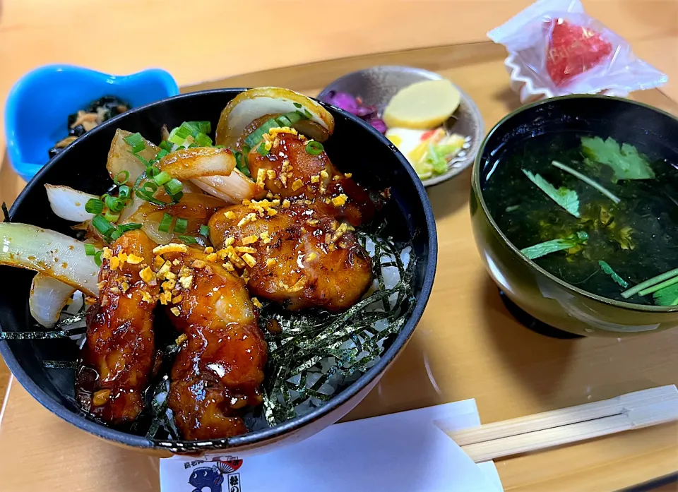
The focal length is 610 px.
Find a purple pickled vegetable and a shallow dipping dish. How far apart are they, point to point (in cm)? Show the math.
Purple pickled vegetable: at (356, 108), depth ≈ 35.6 cm
Shallow dipping dish: at (63, 100), depth ≈ 35.3 cm
Difference across the image ≈ 16.8 cm
Depth difference = 35.6 - 35.3 = 0.3 cm
Total distance = √(difference across the image² + depth difference²) = √(16.8² + 0.3²) = 16.8 cm
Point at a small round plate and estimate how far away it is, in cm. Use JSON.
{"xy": [398, 80], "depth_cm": 36.8}
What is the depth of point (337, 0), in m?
0.43
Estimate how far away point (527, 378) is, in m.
0.27
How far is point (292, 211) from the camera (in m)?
0.23
